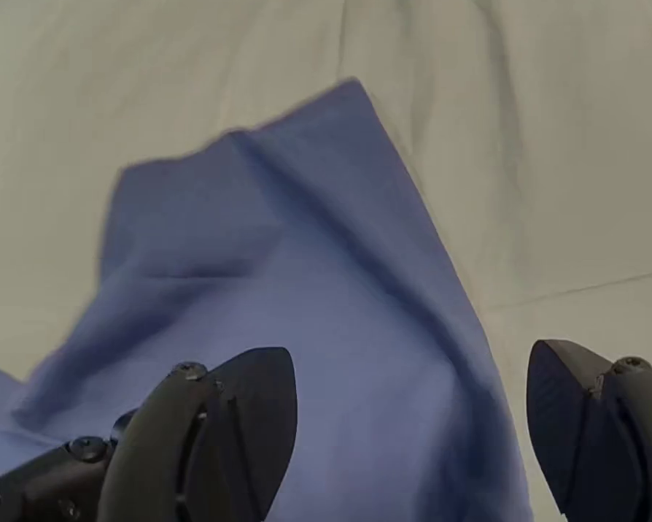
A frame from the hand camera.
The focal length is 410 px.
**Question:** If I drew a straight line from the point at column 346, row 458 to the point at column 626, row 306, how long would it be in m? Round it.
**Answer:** 0.12

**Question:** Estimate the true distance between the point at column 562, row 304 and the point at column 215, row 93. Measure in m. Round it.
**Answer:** 0.20

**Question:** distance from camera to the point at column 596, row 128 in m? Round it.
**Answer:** 0.16

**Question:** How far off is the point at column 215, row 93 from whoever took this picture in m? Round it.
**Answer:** 0.22

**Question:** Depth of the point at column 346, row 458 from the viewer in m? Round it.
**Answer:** 0.14

